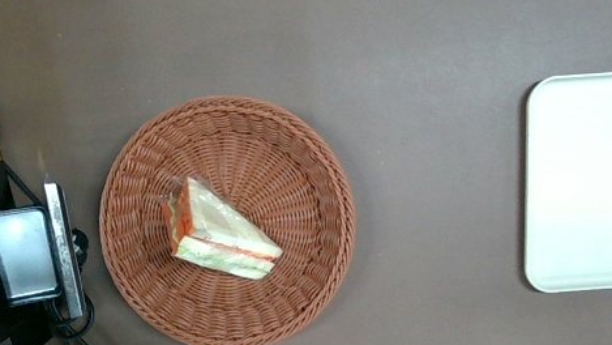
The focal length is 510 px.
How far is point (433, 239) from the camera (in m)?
0.637
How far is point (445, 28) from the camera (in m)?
0.595
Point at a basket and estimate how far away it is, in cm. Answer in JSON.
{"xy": [298, 153], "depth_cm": 59.0}
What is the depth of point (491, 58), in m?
0.600
